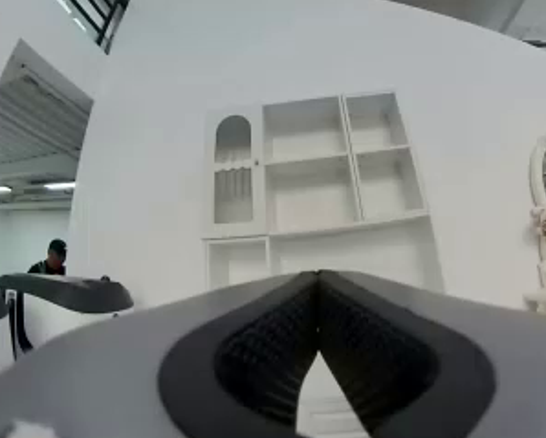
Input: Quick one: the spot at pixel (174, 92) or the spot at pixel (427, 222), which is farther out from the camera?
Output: the spot at pixel (174, 92)
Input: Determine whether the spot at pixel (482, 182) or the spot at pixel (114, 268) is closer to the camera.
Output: the spot at pixel (482, 182)
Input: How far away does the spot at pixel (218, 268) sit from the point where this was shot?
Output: ~1.34 metres
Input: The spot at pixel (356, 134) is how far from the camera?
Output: ~1.42 metres
